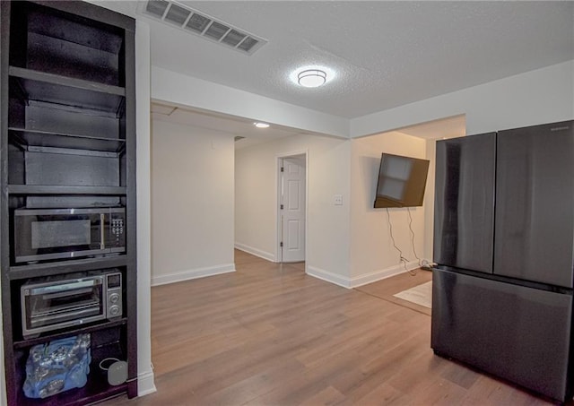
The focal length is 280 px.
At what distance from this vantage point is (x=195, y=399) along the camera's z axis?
187 centimetres

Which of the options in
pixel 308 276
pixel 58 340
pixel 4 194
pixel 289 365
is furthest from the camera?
pixel 308 276

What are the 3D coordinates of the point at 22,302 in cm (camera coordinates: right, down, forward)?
(-144, 54, 152)

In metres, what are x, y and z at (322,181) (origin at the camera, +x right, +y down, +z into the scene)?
(0.58, -0.35, 4.59)

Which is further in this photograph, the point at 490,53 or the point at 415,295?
the point at 415,295

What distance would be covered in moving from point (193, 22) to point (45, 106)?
1.11 meters

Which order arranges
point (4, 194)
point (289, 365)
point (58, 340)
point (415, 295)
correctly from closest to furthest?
point (4, 194)
point (58, 340)
point (289, 365)
point (415, 295)

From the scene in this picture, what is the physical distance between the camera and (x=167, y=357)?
7.70ft

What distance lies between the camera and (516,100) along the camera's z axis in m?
2.45

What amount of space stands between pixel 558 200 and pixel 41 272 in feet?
10.3

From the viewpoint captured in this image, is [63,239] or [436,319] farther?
[436,319]

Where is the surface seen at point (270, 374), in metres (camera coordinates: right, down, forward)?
(-0.13, 1.31, 2.14)

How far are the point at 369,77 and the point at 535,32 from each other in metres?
1.13

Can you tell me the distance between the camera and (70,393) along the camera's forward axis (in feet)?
5.69

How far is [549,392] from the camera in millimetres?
1828

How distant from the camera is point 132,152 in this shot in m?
1.75

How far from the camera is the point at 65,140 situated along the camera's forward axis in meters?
1.77

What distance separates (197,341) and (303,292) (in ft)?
5.57

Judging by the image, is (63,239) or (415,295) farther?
(415,295)

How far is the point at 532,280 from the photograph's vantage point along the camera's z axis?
1913 mm

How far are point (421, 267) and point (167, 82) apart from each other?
511 centimetres

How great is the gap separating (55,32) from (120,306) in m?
1.77

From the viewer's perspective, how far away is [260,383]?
6.68 feet
